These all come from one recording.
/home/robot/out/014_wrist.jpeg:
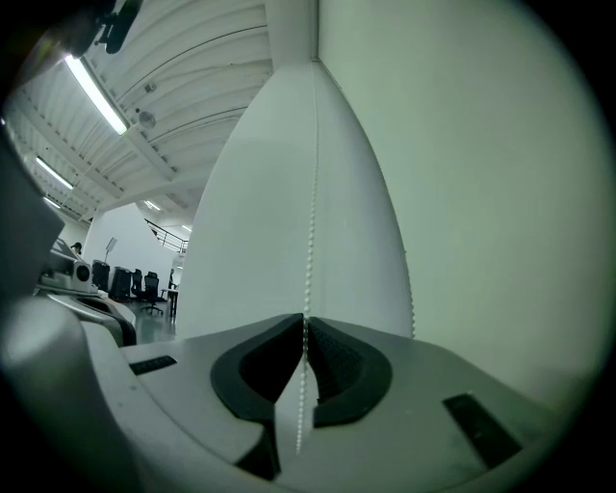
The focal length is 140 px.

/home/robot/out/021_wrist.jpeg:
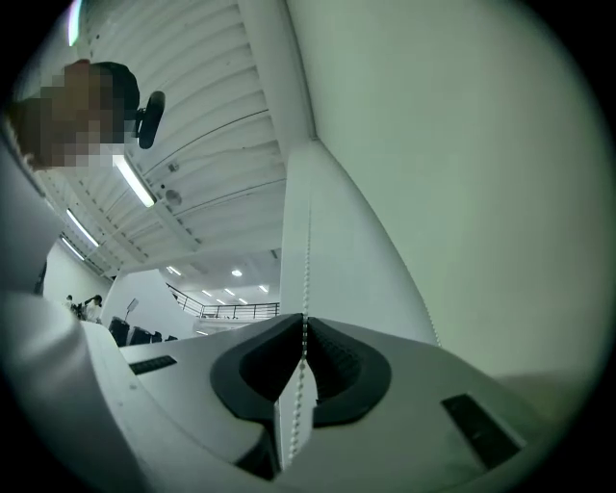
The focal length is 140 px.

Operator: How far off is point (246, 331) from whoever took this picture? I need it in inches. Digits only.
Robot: 2.8
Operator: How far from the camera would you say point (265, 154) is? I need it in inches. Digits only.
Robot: 46.5
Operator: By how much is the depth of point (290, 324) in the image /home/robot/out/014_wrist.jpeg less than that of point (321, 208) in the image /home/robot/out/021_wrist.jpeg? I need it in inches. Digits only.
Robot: 11.0
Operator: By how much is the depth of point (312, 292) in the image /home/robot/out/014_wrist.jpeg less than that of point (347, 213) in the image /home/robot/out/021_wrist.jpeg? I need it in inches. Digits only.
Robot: 7.7
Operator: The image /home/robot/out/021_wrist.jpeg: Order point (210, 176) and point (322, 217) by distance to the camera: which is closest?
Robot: point (322, 217)
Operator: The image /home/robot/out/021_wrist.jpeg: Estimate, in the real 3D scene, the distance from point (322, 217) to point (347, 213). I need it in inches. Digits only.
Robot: 2.5
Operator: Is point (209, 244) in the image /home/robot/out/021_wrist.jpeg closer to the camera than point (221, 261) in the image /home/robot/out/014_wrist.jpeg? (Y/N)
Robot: N
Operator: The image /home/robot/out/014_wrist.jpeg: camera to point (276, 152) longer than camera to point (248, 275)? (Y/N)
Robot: Y
